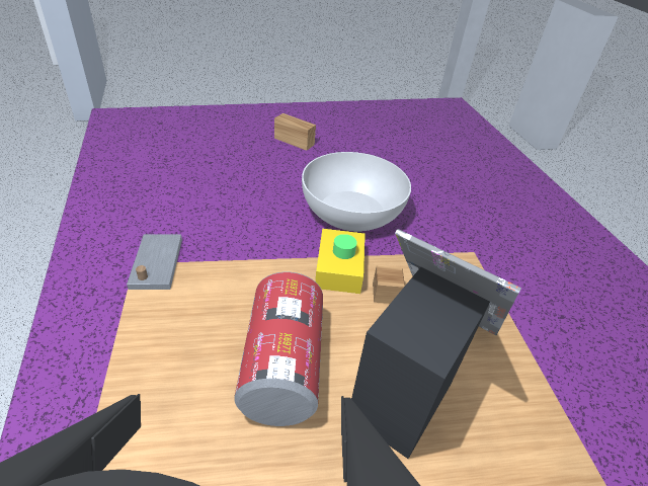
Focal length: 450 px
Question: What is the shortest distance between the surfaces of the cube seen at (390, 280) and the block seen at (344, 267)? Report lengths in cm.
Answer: 1.3 cm

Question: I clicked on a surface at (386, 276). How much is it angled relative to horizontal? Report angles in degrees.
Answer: 0°

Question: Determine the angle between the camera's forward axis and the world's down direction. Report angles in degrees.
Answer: 49°

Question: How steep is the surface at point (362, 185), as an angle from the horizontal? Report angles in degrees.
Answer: 45°

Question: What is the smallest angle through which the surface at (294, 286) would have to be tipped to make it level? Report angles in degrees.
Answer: 9°

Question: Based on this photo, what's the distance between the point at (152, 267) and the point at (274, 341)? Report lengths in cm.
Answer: 20.3 cm

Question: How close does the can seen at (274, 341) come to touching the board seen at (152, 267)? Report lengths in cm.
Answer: 10.1 cm

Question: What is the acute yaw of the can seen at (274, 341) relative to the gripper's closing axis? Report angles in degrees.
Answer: 89°

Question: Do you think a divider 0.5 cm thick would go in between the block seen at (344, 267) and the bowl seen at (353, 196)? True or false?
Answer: True

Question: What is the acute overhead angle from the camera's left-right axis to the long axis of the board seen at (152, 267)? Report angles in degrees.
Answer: 85°

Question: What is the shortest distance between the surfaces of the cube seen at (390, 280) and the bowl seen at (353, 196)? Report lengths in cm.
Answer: 6.6 cm

